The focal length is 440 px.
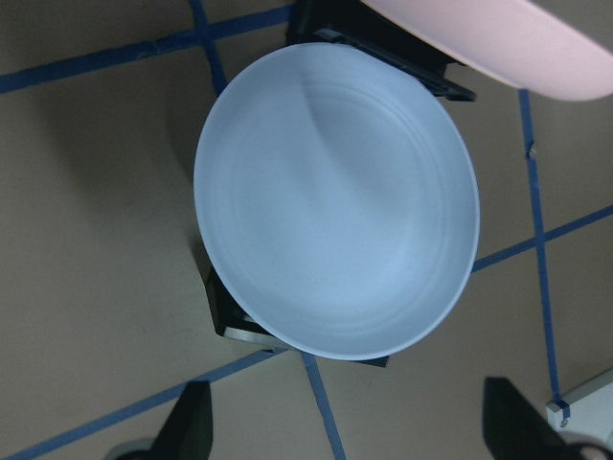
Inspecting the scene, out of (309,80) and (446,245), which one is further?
(446,245)

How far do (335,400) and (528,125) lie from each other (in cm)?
28.9

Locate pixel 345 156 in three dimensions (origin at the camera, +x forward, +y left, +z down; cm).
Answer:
(30.7, -2.5, -5.2)

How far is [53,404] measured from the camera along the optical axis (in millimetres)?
309

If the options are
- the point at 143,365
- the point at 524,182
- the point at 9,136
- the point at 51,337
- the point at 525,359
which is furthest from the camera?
the point at 525,359

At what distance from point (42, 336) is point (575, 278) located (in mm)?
467

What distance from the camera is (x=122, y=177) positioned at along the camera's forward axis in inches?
11.36

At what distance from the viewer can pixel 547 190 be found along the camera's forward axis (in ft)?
1.323

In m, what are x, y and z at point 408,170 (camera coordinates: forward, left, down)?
(0.320, -0.072, -0.044)

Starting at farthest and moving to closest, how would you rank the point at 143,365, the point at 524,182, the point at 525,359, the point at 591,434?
the point at 591,434, the point at 525,359, the point at 524,182, the point at 143,365

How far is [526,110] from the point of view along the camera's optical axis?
1.234ft

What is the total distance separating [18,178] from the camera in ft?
0.888

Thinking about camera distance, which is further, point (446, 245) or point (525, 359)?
point (525, 359)

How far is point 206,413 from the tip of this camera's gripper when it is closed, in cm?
4.9

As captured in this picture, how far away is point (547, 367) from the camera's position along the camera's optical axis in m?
0.460

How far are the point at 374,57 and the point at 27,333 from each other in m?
0.286

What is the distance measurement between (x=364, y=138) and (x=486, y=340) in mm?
243

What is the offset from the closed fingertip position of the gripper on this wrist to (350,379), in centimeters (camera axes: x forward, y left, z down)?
(22.5, -2.3, 7.0)

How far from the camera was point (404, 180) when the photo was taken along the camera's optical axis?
32.1 centimetres

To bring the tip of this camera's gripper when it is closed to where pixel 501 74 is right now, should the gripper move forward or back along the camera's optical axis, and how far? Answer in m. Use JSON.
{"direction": "forward", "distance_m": 0.026}

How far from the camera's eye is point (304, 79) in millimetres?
282

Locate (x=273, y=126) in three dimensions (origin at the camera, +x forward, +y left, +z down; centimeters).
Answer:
(28.5, 2.3, -6.7)

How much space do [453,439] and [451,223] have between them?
249 mm

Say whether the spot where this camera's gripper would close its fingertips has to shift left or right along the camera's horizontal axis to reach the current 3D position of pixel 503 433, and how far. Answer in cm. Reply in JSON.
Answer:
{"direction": "right", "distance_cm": 4.4}

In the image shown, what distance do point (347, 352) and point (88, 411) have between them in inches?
7.73

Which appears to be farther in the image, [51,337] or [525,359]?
[525,359]

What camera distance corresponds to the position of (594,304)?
0.459 metres
